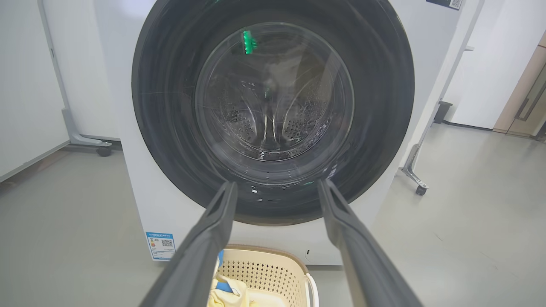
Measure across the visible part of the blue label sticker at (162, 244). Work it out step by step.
Actual size ~ 6.6 cm
Opposite edges: (150, 247), (174, 243)
Size in the image = sqrt((174 - 150)**2 + (247 - 243)**2) = 24 px
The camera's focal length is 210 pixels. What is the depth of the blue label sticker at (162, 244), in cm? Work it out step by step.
Depth = focal length * actual size / size in the image = 210 * 6.6 / 24 = 57.8 cm
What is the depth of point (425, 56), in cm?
35.9
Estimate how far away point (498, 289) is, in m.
0.653
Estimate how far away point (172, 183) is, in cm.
45.4
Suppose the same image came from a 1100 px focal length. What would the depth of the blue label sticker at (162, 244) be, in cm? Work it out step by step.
Depth = focal length * actual size / size in the image = 1100 * 6.6 / 24 = 302.5 cm
